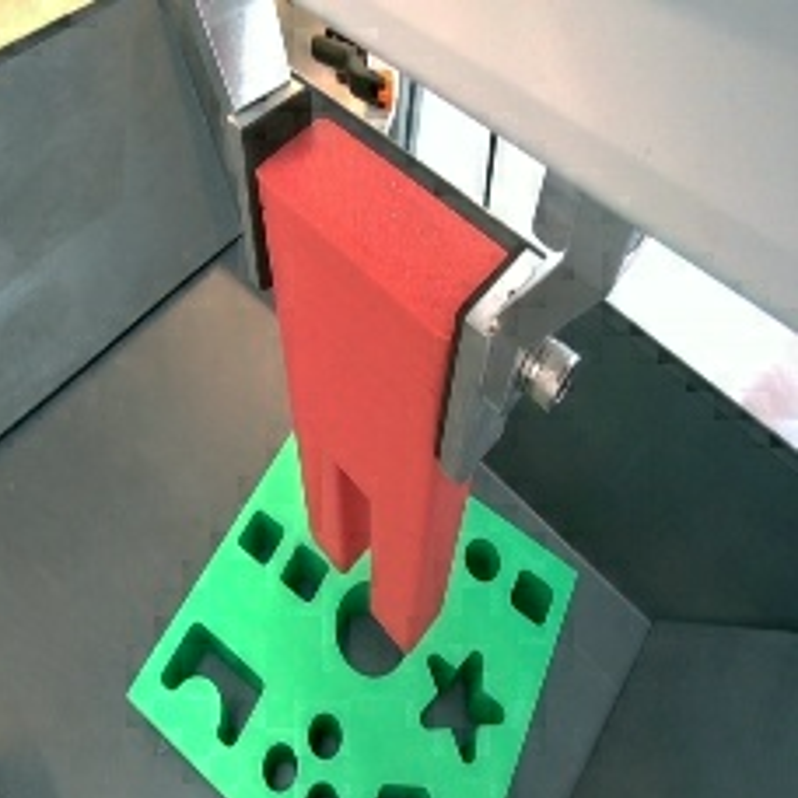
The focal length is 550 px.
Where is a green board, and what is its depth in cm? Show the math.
Location: (274, 680)
Edges: (172, 621), (524, 739)
Size in the image = sqrt((524 - 172)^2 + (739 - 621)^2) = 371 px
Actual size: about 24.2 cm
Distance from the camera = focal length * actual size / size in the image = 550 * 24.2 / 371 = 35.9 cm
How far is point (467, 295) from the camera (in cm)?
11.2
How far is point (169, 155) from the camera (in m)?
0.569
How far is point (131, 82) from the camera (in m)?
0.547
